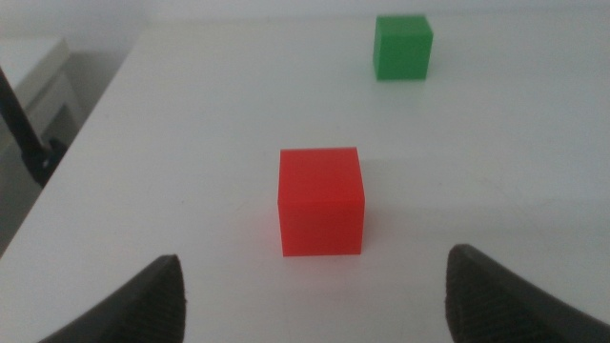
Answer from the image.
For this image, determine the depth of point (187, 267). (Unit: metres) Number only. 0.278
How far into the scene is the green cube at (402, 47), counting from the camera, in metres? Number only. 0.429
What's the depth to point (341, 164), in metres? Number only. 0.269
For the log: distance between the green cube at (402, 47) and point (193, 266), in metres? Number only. 0.291
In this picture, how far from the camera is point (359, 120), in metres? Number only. 0.400
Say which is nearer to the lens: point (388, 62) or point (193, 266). point (193, 266)
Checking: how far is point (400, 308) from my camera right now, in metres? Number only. 0.250
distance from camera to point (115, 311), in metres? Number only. 0.085
